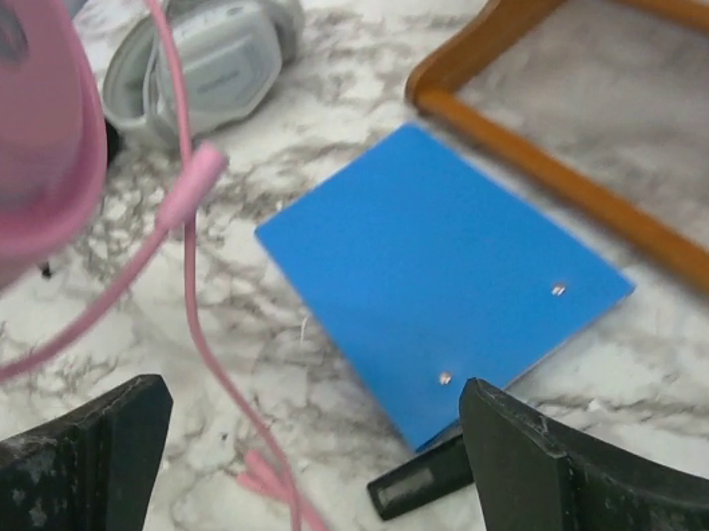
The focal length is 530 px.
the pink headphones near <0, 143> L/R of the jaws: left
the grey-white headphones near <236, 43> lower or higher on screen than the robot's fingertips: higher
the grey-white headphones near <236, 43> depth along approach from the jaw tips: 372 millimeters
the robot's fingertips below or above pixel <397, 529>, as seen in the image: above
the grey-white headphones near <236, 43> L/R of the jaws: left
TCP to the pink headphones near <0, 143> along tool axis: 12 millimeters
